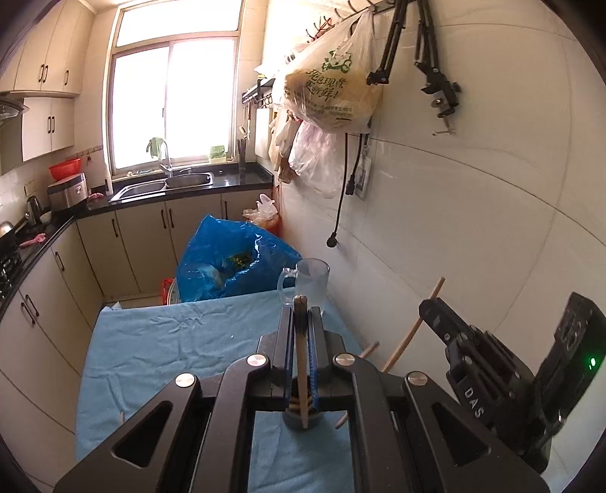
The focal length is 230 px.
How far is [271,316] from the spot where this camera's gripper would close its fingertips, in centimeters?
49.0

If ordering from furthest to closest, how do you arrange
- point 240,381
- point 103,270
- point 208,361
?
point 103,270, point 208,361, point 240,381

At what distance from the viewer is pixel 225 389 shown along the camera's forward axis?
0.063 m

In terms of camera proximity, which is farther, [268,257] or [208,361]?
[268,257]

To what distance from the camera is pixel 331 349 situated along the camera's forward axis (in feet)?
0.288

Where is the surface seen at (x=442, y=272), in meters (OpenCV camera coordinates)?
(0.287, 0.037, 0.409)

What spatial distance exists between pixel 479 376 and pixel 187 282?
0.825 metres

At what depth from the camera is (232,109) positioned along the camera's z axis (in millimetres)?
1581

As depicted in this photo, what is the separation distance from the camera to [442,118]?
12.95 inches

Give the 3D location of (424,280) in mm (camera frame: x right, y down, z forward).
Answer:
(272, 59, 460)

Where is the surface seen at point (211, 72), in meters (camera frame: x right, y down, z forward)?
(-0.736, -1.492, 1.378)

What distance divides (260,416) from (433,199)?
0.544 metres

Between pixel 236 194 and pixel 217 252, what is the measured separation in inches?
26.86

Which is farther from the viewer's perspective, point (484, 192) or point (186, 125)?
point (186, 125)

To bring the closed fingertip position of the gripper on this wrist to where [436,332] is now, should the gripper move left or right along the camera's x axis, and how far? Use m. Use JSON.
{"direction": "right", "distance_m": 0.104}

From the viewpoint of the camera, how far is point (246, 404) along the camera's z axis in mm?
59

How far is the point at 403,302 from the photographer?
1.738 feet

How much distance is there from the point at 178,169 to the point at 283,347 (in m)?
1.899

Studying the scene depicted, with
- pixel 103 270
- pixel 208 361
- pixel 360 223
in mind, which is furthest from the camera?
pixel 103 270

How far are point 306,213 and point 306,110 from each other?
0.569 metres

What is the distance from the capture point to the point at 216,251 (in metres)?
0.842

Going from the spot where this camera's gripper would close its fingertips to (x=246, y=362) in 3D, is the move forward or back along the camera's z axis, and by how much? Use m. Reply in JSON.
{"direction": "back", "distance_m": 0.054}

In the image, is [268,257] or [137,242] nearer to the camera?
[268,257]

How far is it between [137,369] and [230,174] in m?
1.538

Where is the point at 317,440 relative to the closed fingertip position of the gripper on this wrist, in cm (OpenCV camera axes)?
(3.0, 30.6, 19.4)

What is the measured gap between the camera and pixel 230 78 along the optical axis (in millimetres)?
1463

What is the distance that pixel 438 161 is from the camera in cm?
37.1
